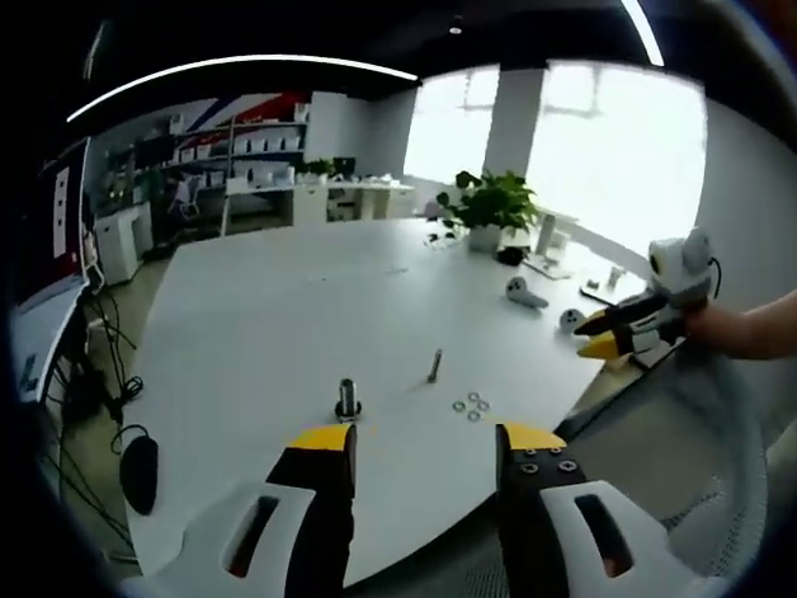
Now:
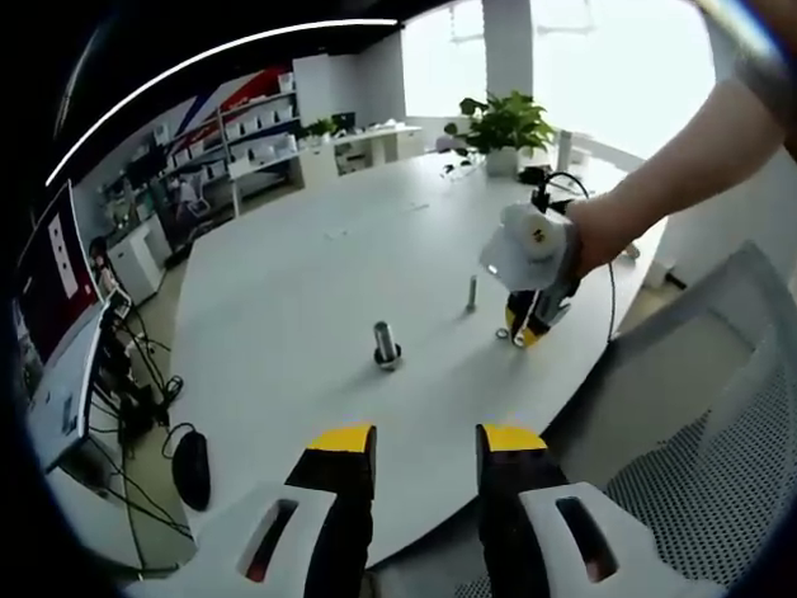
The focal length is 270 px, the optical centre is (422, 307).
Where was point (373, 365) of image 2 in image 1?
[333, 416]
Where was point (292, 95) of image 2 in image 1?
[303, 127]
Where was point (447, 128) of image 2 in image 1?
[439, 197]
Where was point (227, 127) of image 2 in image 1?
[236, 140]
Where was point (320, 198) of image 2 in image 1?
[306, 238]
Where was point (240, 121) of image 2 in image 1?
[249, 137]
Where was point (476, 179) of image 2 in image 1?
[457, 252]
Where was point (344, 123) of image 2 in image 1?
[343, 168]
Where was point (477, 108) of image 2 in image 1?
[471, 182]
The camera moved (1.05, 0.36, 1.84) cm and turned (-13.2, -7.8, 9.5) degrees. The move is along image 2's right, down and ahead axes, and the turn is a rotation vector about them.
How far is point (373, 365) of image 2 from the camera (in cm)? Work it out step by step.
Same point in image 1: (333, 416)
Lens distortion: too large to triangulate
Depth ≈ 33.6 cm
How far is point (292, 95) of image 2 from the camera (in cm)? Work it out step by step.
Same point in image 1: (303, 127)
Lens distortion: too large to triangulate
Depth ≈ 331.8 cm
